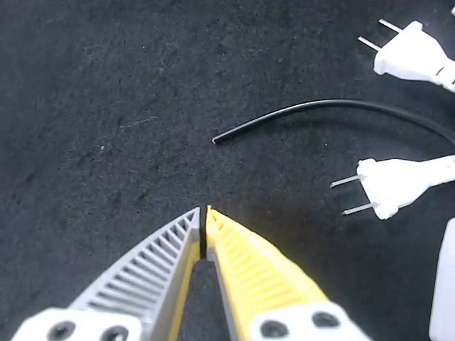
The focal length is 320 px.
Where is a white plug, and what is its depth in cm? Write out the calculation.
Location: (394, 182)
Edge pixels: (392, 159), (394, 214)
Size in the image = sqrt((394 - 392)^2 + (214 - 159)^2) = 55 px
Actual size ≈ 2.2 cm
Distance from the camera = focal length * actual size / size in the image = 320 * 2.2 / 55 = 12.8 cm
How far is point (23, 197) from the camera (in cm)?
17.6
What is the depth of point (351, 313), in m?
0.131
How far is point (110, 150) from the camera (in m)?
0.170
